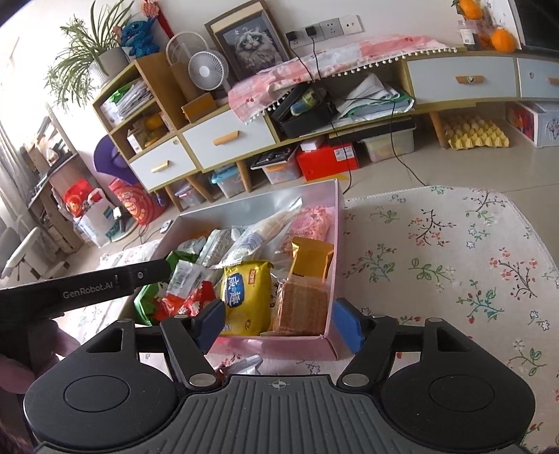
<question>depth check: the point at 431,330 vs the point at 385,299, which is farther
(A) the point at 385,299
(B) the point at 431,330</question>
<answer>(A) the point at 385,299</answer>
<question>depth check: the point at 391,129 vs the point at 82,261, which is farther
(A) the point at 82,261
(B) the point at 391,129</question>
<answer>(A) the point at 82,261</answer>
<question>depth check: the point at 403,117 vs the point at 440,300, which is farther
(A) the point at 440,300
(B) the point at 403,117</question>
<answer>(B) the point at 403,117</answer>
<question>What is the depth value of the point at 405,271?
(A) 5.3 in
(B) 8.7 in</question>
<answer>(B) 8.7 in</answer>
